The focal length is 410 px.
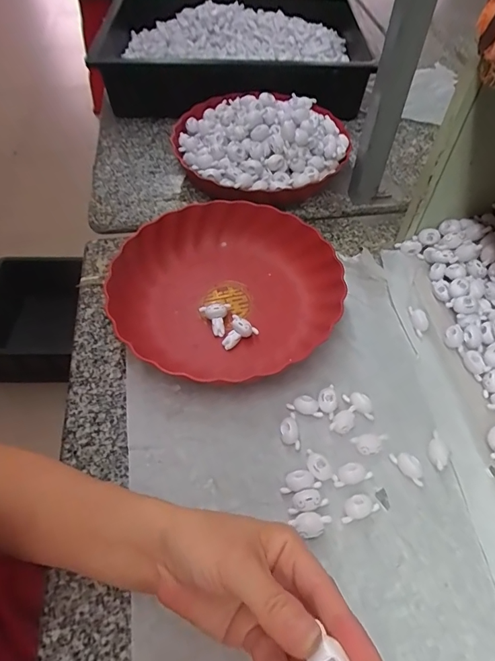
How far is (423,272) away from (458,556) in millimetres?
294

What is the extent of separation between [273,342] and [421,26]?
1.118 ft

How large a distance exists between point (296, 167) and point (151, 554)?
18.54 inches

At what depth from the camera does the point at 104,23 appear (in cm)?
79.6

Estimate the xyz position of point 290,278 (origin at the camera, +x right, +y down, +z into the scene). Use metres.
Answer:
(0.051, -0.063, 0.491)

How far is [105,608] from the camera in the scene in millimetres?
303

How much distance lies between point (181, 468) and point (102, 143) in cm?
54.0

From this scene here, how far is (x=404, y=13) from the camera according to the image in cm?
39.4

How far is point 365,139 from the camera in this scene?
51.1 cm

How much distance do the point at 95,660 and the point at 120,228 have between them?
46.0cm

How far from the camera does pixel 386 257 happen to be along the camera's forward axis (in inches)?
19.16

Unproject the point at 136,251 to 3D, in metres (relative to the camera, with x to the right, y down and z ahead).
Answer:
(-0.128, -0.091, 0.470)

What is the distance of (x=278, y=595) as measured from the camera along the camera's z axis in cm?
20.4

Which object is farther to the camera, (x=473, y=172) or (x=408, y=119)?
(x=408, y=119)

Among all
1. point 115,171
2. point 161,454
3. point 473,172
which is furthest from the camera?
point 115,171

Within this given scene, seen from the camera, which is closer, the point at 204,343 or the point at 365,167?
the point at 204,343

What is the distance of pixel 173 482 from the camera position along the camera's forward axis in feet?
1.162

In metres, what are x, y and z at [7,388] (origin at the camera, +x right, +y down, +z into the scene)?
(-0.773, 0.185, 1.314)

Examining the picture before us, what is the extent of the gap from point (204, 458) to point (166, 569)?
131 mm

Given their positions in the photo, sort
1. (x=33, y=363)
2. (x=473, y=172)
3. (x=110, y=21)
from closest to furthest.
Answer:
1. (x=473, y=172)
2. (x=110, y=21)
3. (x=33, y=363)

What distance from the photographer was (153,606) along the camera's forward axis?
0.996 feet

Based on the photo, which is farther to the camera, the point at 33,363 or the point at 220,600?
the point at 33,363

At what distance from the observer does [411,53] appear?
41.4 centimetres
